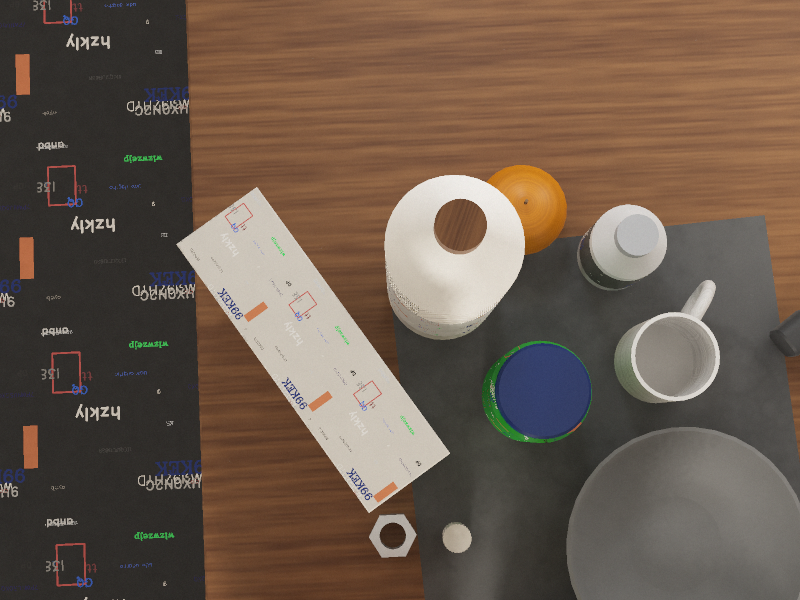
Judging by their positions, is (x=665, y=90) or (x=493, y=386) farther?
(x=665, y=90)

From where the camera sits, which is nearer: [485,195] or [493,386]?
[485,195]

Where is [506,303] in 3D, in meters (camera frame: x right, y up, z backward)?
(0.085, -0.003, -1.066)

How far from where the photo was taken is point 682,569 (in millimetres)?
1042

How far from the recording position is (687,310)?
41.02 inches

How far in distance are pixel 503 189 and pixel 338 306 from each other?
268 millimetres

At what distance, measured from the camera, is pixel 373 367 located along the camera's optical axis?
0.785 metres

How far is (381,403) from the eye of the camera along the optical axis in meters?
0.783

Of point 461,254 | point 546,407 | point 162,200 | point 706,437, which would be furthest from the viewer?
point 162,200

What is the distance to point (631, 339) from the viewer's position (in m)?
1.000

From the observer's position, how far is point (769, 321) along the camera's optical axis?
41.93 inches

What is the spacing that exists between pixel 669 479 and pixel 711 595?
0.095 m

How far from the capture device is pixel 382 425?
2.565 feet

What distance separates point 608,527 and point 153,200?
117.1 cm

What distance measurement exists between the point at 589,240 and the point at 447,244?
0.271 meters

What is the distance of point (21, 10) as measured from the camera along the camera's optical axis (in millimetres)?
2057

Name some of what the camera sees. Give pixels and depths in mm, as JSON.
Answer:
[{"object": "cap", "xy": [456, 537], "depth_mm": 1022}, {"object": "bottle", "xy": [451, 255], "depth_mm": 777}]

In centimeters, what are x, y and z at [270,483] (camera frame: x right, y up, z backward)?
(-10.2, -14.4, -105.2)
